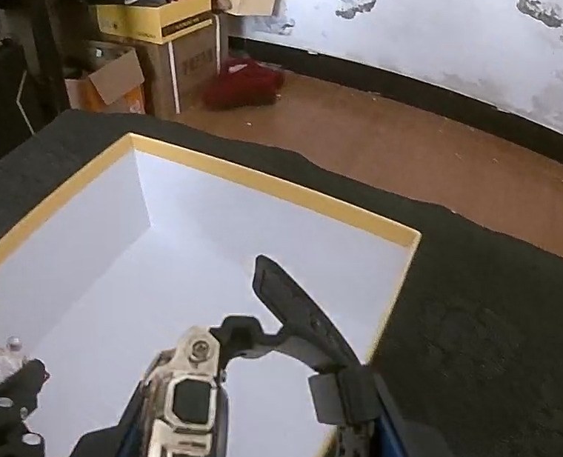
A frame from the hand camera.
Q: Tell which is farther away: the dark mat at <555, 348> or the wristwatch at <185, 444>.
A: The dark mat
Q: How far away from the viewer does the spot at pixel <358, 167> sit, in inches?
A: 50.0 inches
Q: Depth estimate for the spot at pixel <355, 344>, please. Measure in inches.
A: 13.3 inches
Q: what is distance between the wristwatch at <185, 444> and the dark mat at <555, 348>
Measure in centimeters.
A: 38.5 centimeters
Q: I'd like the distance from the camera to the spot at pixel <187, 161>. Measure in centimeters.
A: 33.6 centimeters
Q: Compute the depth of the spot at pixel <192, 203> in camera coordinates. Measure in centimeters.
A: 36.5 centimeters
